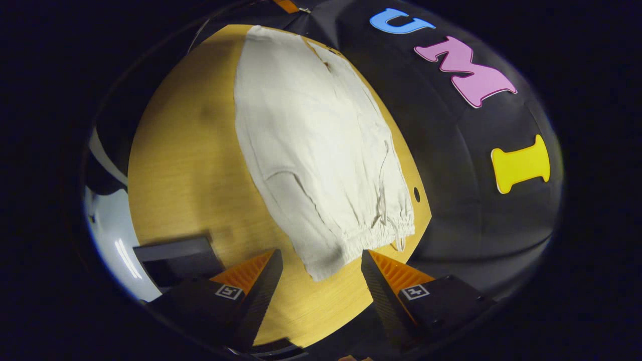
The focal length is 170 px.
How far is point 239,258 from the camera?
105 mm
